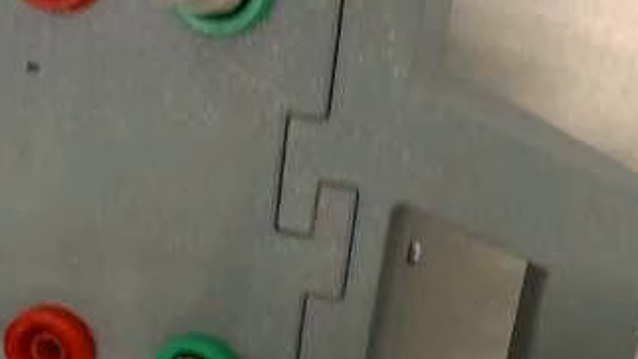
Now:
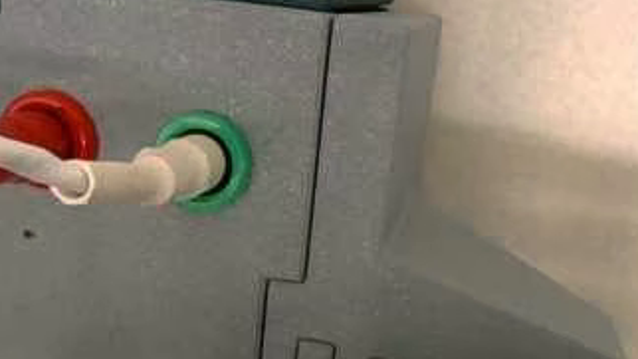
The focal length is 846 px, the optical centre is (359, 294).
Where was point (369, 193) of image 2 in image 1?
[400, 16]
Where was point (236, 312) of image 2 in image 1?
[254, 153]
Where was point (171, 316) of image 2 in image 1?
[183, 158]
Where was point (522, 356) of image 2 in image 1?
[558, 202]
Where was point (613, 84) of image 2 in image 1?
out of view
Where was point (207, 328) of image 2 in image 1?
[221, 172]
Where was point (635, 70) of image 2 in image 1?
out of view
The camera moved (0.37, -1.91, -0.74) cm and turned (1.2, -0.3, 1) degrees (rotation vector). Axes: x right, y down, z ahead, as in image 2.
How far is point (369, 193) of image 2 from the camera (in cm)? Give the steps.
Match in image 1: (400, 16)
Lens distortion: small
Corrected for the turn = (400, 16) rotated by (-1.2, 0.3, -1) degrees = (399, 35)
Parallax in y = 35 - 193 = -158 px
Pixels from centre = 35 - 294 = -259 px
Depth = (focal length × move down - pixels from centre × move ahead) / parallax = (846 × (-1.91) - (-259) × (-0.74)) / (-158) = (-1615.86 - 191.66) / (-158) = -1807.52 / (-158) = 11.4 cm
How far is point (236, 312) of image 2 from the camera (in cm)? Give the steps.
Match in image 1: (254, 153)
Lens distortion: small
Corrected for the turn = (254, 153) rotated by (-1.2, 0.3, -1) degrees = (257, 173)
Parallax in y = 173 - 312 = -139 px
Pixels from centre = 173 - 294 = -121 px
Depth = (focal length × move down - pixels from centre × move ahead) / parallax = (846 × (-1.91) - (-121) × (-0.74)) / (-139) = (-1615.86 - 89.54) / (-139) = -1705.4 / (-139) = 12.3 cm
